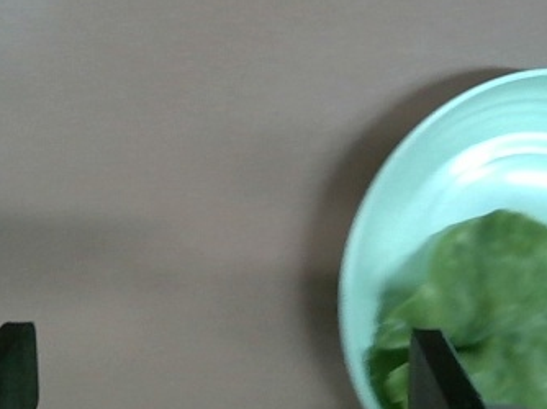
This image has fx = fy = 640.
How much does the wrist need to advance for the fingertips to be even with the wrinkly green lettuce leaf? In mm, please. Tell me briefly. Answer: About 123 millimetres along the axis.
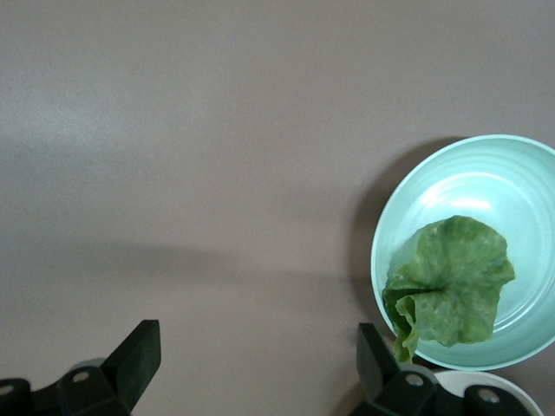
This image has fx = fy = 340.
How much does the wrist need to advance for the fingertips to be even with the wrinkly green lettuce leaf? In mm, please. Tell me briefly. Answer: About 121 millimetres along the axis.
